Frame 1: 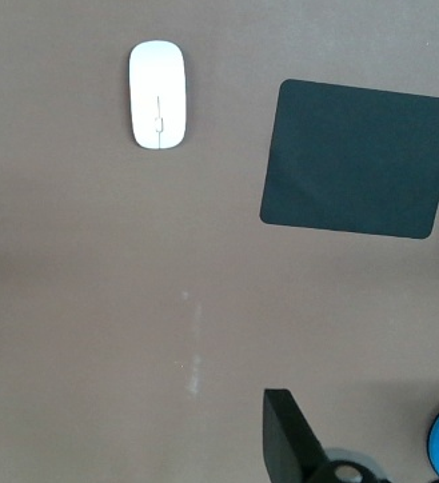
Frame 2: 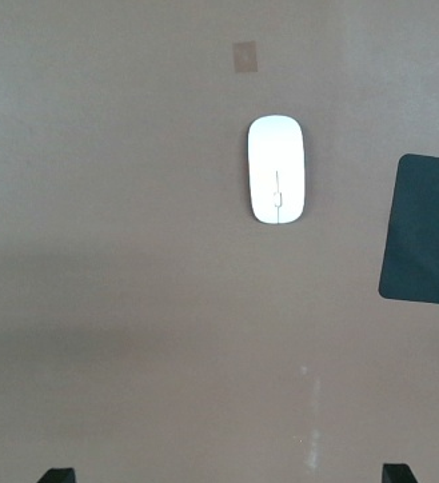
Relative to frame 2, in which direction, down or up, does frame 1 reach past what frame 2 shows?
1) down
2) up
1
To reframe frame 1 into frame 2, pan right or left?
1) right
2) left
2
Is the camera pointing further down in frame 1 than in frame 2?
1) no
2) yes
2
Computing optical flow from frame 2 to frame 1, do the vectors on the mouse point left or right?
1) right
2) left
2
